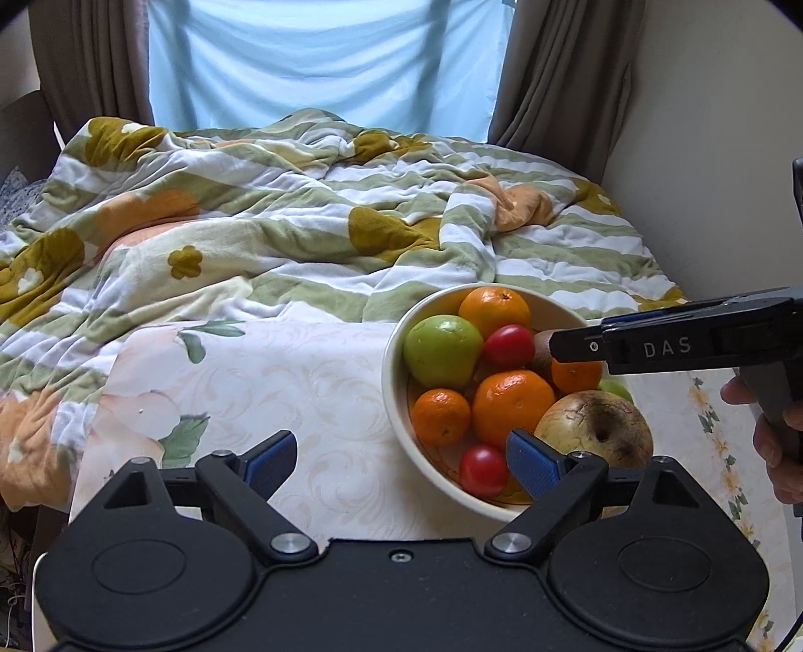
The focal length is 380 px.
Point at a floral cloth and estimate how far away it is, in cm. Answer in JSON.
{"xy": [260, 380], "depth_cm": 25.9}
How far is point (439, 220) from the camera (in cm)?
71.6
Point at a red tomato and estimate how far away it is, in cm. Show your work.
Position in the image: (509, 345)
Edge pixels: (504, 326), (511, 369)
Apparent span = √((511 − 504)² + (369 − 326)²) = 44 px
Actual span ≈ 2.8 cm
Distance = focal length × actual span / apparent span = 380 × 2.8 / 44 = 24.2 cm
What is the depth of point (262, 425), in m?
0.237
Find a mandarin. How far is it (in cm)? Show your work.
Position in the image: (440, 416)
Edge pixels: (411, 424), (471, 410)
Apparent span = √((471 − 411)² + (424 − 410)²) = 62 px
Actual span ≈ 3.7 cm
Distance = focal length × actual span / apparent span = 380 × 3.7 / 62 = 22.7 cm
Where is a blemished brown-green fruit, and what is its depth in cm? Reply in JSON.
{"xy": [594, 427], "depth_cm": 17.0}
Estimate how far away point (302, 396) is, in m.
0.255
